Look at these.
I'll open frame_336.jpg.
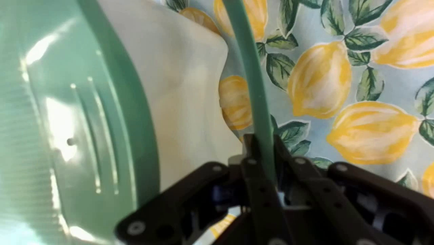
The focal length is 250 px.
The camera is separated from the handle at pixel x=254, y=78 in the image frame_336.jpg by 15.7 cm.
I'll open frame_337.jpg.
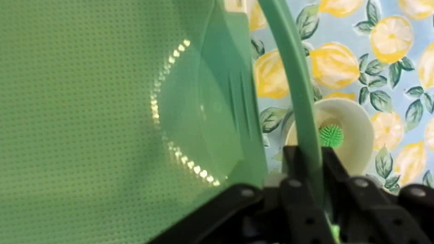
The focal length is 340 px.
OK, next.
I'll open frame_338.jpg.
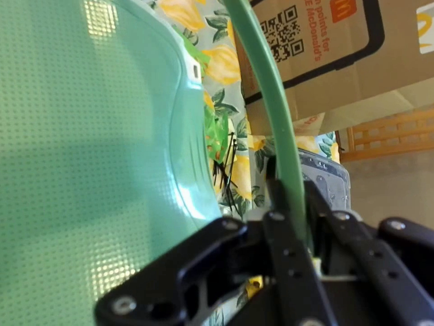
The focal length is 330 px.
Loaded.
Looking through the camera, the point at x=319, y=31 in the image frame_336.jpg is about 26.6 cm away.
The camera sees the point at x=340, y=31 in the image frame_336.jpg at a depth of 25.8 cm.
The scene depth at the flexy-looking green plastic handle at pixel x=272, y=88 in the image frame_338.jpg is 14.1 cm.
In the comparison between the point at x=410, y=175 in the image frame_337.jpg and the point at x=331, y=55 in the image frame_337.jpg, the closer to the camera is the point at x=331, y=55 in the image frame_337.jpg.
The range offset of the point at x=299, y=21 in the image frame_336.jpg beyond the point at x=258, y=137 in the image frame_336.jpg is 11.7 cm.
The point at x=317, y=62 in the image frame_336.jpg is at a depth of 27.4 cm.
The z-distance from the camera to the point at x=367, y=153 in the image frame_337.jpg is 50.4 cm.
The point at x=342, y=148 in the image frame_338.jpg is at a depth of 131.4 cm.
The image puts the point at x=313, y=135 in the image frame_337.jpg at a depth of 14.5 cm.
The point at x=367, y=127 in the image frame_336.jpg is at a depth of 26.8 cm.
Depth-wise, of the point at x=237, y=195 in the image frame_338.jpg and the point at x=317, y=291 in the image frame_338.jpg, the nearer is the point at x=317, y=291 in the image frame_338.jpg.
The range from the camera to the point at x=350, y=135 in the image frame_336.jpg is 27.7 cm.
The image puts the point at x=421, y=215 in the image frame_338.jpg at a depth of 133.0 cm.
